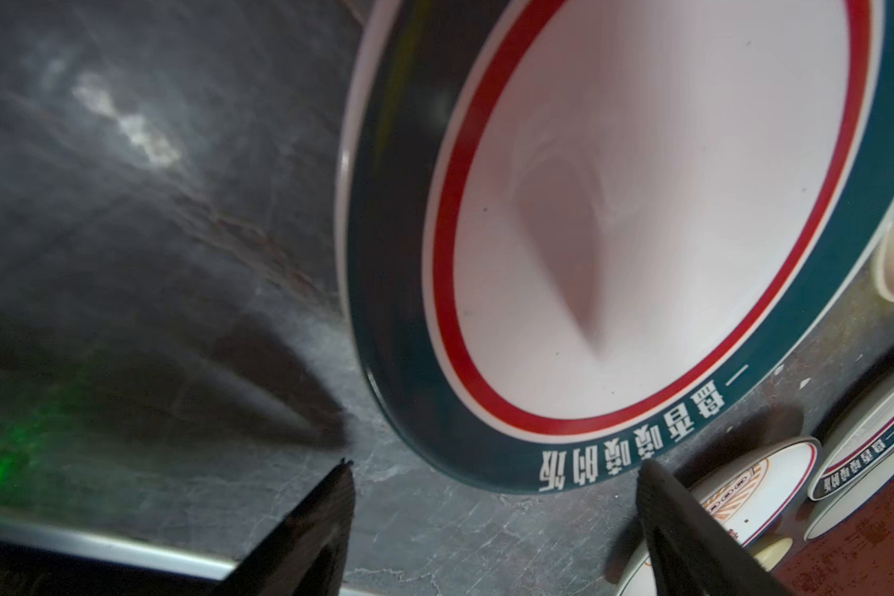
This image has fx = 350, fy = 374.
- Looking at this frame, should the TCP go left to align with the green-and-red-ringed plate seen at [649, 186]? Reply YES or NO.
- NO
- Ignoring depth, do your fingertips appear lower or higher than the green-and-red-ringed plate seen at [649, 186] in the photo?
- In the photo, the fingertips appear lower than the green-and-red-ringed plate seen at [649, 186].
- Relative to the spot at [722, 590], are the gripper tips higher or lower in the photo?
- The gripper tips are higher in the photo.
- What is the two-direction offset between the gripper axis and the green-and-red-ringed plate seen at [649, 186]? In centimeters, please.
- You'd move 4.1 cm right and 6.7 cm up.
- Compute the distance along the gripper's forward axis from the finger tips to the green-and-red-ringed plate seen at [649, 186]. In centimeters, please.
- About 3.1 cm along the axis.
